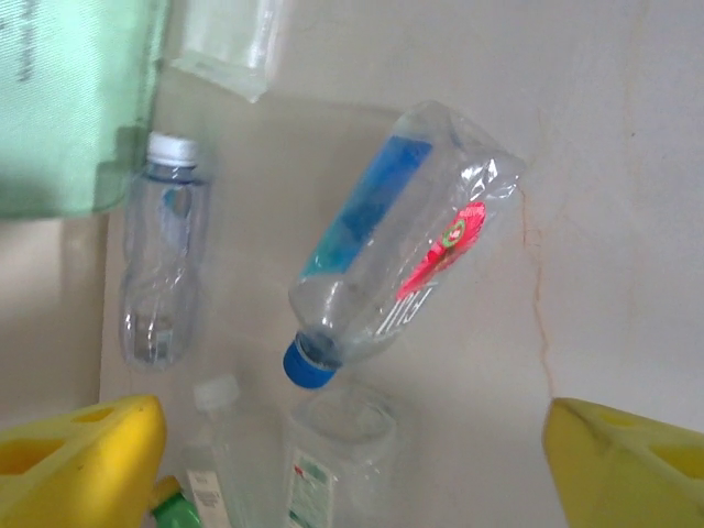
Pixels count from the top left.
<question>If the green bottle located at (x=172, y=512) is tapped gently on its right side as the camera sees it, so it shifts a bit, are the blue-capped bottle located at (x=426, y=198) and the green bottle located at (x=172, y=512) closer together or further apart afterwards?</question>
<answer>Further apart.</answer>
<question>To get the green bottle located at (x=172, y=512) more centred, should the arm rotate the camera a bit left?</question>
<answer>Yes.</answer>
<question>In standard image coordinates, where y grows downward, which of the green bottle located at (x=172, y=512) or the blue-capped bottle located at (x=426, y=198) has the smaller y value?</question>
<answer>The blue-capped bottle.</answer>
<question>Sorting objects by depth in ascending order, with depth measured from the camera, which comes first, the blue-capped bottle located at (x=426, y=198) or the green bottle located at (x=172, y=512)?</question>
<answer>The blue-capped bottle.</answer>
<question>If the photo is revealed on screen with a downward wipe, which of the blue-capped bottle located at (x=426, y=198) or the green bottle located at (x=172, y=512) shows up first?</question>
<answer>The blue-capped bottle.</answer>
